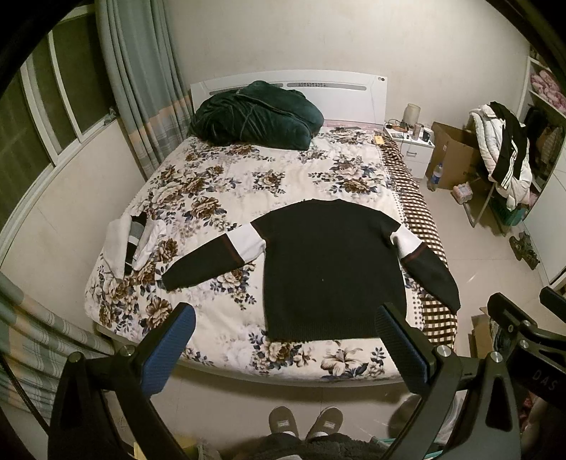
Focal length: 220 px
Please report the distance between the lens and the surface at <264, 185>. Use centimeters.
113.2 cm

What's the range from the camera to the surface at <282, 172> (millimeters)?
1207 mm

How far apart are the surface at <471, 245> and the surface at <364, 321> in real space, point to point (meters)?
1.506 m

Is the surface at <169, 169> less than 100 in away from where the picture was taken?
yes

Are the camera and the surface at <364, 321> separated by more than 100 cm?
no

